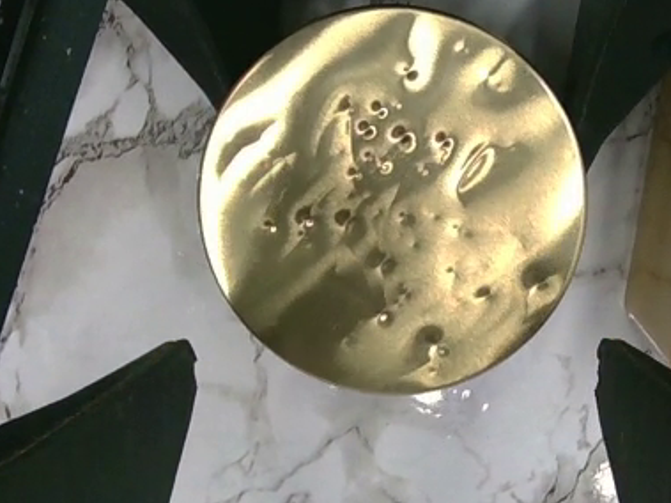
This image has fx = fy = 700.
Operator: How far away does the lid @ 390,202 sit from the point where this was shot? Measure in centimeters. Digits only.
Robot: 14.4
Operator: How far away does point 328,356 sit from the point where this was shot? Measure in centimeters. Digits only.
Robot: 15.1
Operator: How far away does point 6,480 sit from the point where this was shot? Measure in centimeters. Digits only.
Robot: 8.7
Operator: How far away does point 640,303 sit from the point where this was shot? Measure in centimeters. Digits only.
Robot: 19.3
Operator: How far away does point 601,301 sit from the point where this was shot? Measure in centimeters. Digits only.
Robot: 21.0
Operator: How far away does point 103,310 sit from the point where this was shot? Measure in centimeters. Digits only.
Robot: 23.8
